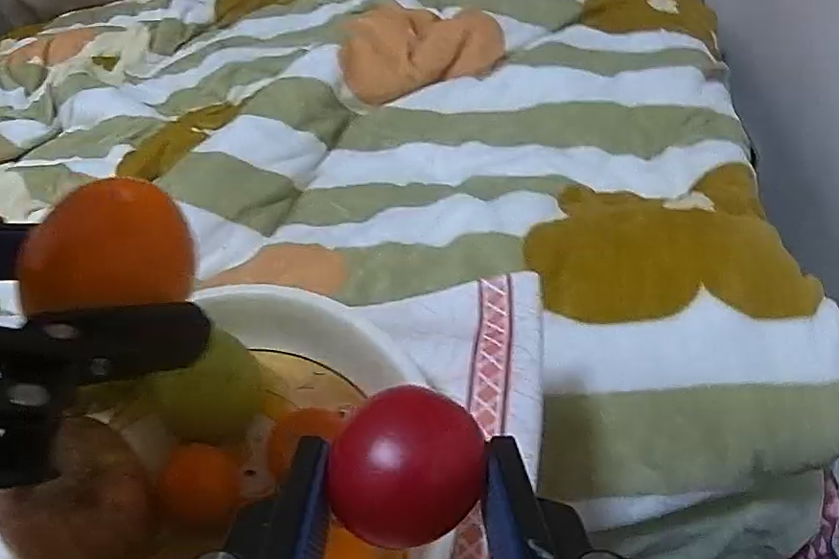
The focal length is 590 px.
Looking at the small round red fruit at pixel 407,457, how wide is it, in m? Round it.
0.03
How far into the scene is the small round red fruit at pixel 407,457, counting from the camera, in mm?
106
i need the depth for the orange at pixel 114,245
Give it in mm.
142
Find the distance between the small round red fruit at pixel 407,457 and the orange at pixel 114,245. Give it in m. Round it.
0.10
